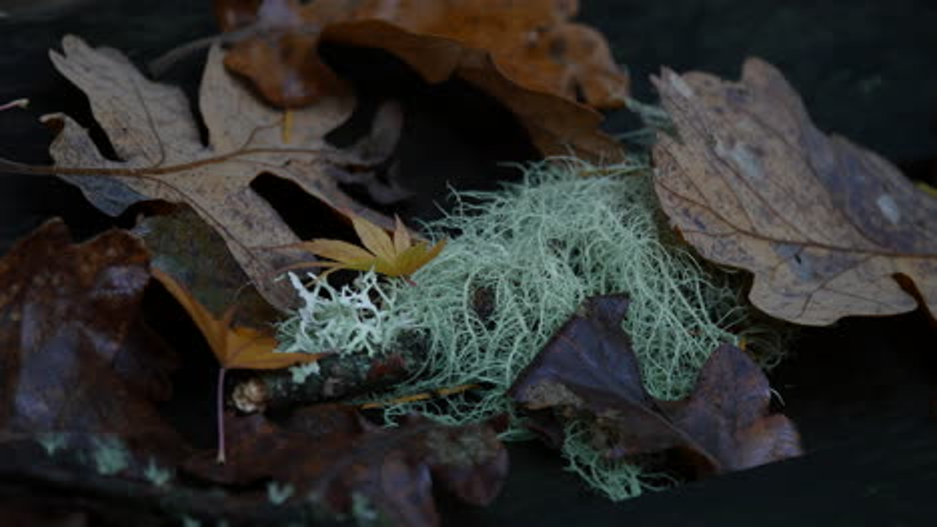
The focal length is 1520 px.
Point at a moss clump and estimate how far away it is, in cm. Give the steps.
Location: (545, 285)
Endpoints: (393, 313), (725, 277)
Apparent size = √((725 - 393)² + (313 - 277)²) = 334 px
Actual size ≈ 8.9 cm
Distance = focal length · actual size / apparent size = 1520 · 8.9 / 334 = 40.5 cm
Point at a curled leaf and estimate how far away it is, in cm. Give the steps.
Location: (649, 421)
Endpoints: (535, 359), (799, 445)
Apparent size = √((799 - 535)² + (445 - 359)²) = 278 px
Actual size ≈ 6.7 cm
Distance = focal length · actual size / apparent size = 1520 · 6.7 / 278 = 36.6 cm
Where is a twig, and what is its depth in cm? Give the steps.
Location: (327, 381)
Endpoints: (233, 399), (423, 359)
Apparent size = √((423 - 233)² + (399 - 359)²) = 194 px
Actual size ≈ 4.7 cm
Distance = focal length · actual size / apparent size = 1520 · 4.7 / 194 = 36.8 cm
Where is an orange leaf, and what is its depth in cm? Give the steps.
Location: (233, 337)
Endpoints: (153, 275), (313, 361)
Apparent size = √((313 - 153)² + (361 - 275)²) = 182 px
Actual size ≈ 4.2 cm
Distance = focal length · actual size / apparent size = 1520 · 4.2 / 182 = 35.1 cm
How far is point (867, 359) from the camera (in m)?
0.421
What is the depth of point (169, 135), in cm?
42.4
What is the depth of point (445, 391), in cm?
38.7
